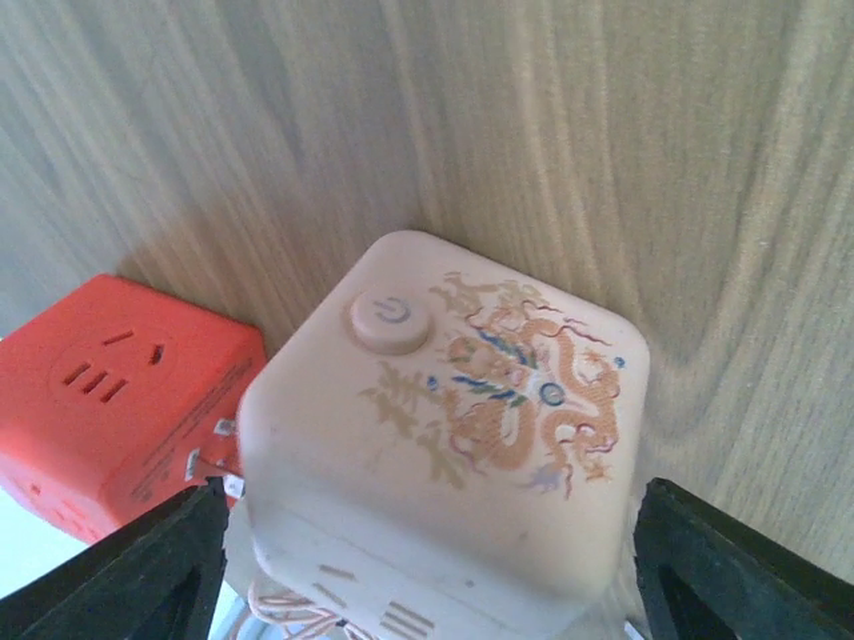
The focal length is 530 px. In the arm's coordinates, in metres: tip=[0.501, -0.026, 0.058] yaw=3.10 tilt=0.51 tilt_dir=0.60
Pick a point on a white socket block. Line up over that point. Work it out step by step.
White socket block: pixel (441, 430)
Spot straight below the gripper: (429, 513)
Error right in the picture ≈ 0.003 m
Error up in the picture ≈ 0.028 m
Picture right, in the arm's axes = (cos(yaw), sin(yaw)) = (cos(3.10), sin(3.10)) = (-0.999, 0.042)
Picture up, in the arm's axes = (-sin(yaw), cos(yaw)) = (-0.042, -0.999)
Move = error right * picture right + error up * picture up = 0.003 * (-0.999, 0.042) + 0.028 * (-0.042, -0.999) = (-0.004, -0.028) m
Goal = tip + move = (0.501, -0.026) + (-0.004, -0.028) = (0.497, -0.054) m
Distance to move = sqrt((-0.004)^2 + (-0.028)^2) = 0.028 m
Lined up to begin with (within 0.02 m)? 0.028 >= 0.02, so no
